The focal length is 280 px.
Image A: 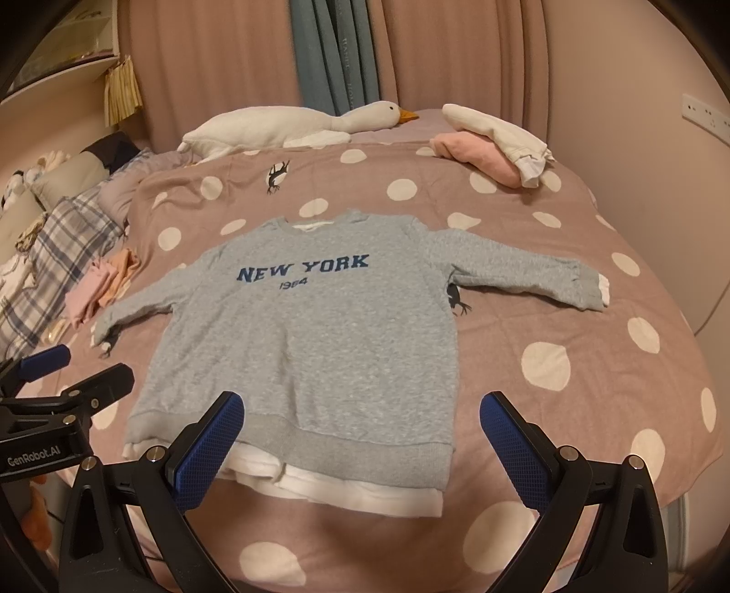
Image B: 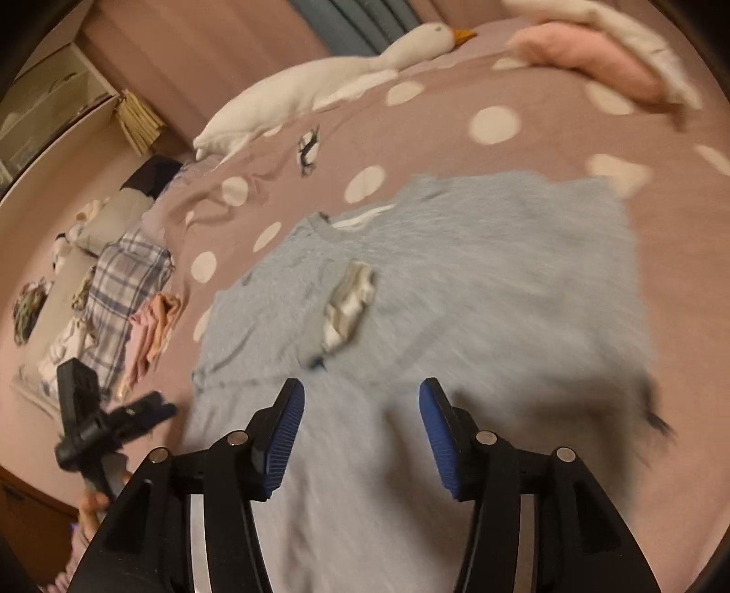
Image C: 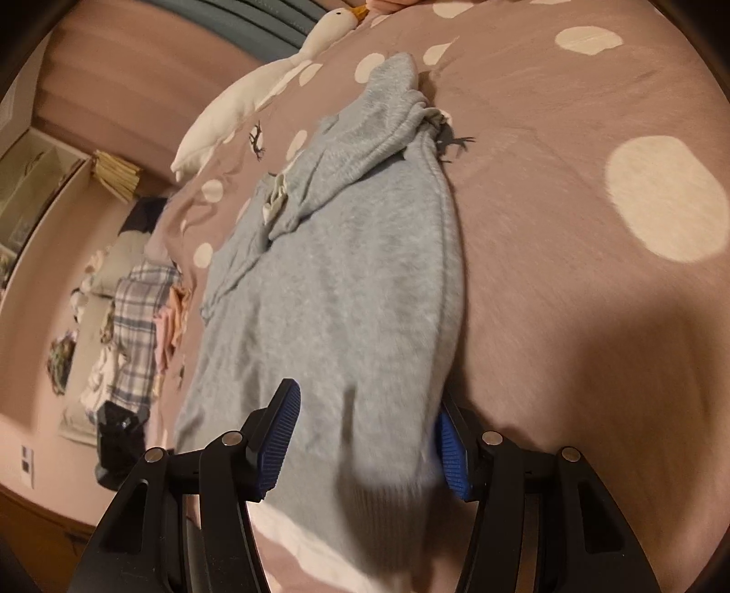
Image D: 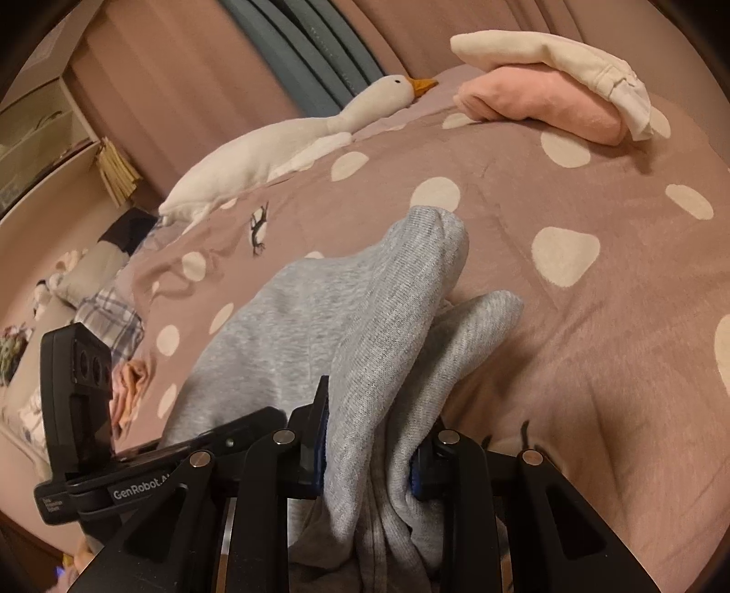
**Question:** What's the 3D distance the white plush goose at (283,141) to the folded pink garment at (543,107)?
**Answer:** 22.3 inches

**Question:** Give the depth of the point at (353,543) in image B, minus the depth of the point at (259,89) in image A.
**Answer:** -45.8 inches

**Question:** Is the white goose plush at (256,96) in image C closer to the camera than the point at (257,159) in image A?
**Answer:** Yes

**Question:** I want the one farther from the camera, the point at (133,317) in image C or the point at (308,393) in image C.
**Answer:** The point at (133,317) in image C

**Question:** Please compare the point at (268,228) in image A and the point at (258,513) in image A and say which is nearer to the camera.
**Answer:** The point at (258,513) in image A

